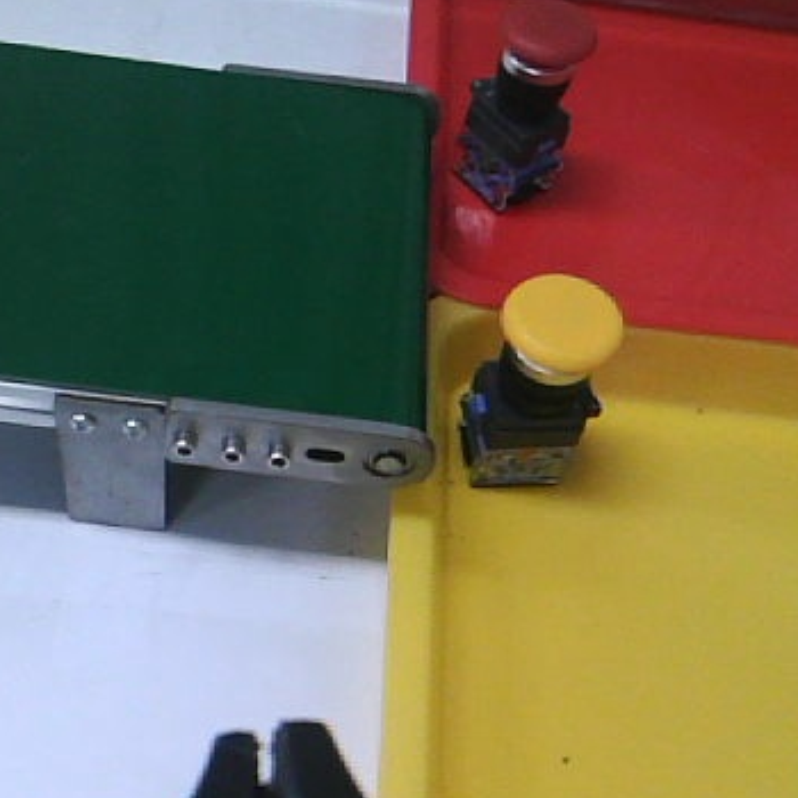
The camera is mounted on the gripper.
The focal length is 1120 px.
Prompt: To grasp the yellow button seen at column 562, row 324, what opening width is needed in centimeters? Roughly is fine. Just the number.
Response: 4

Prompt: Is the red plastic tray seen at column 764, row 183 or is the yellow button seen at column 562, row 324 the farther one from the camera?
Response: red plastic tray

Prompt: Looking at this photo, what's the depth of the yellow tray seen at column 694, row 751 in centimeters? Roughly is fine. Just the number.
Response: 35

